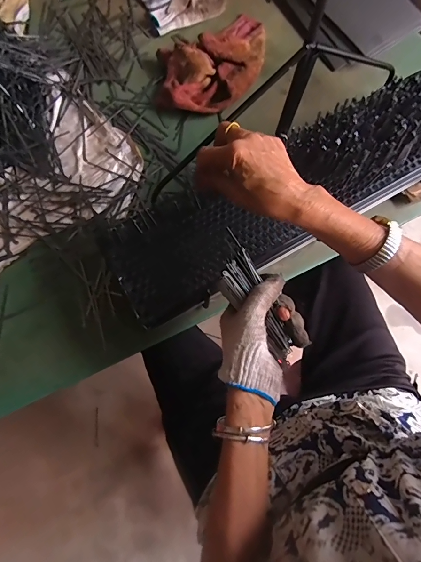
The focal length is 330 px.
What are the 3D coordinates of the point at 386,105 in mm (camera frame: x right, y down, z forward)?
(245, -243, 459)

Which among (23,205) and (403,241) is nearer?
(403,241)

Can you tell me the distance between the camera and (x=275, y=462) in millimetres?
388

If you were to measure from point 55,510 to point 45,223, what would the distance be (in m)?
0.838

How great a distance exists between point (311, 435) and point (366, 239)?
23.5 cm

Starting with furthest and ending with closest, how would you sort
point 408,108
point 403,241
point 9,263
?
point 9,263 > point 408,108 > point 403,241

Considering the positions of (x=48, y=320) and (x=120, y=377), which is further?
(x=120, y=377)

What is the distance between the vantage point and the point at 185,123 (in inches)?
23.91

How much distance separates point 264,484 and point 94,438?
795mm

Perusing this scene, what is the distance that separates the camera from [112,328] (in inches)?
19.10

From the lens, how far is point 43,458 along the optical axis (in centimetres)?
90.5

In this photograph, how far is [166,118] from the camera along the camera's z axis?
0.608 metres

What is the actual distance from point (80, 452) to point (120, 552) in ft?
0.986

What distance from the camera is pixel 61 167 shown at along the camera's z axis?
574 millimetres

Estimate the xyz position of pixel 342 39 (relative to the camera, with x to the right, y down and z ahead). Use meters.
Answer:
(0.261, -0.475, 0.651)

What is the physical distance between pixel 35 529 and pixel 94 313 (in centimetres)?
83.8

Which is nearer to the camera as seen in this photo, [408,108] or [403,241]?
[403,241]

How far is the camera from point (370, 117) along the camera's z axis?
0.454m

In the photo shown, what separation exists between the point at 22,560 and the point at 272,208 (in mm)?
1209

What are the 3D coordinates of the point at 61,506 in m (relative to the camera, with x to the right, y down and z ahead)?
(-0.414, 0.628, 0.921)

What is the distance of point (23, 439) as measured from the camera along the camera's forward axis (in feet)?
2.935

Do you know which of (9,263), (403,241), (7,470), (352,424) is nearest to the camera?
(403,241)

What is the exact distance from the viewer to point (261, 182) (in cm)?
32.6
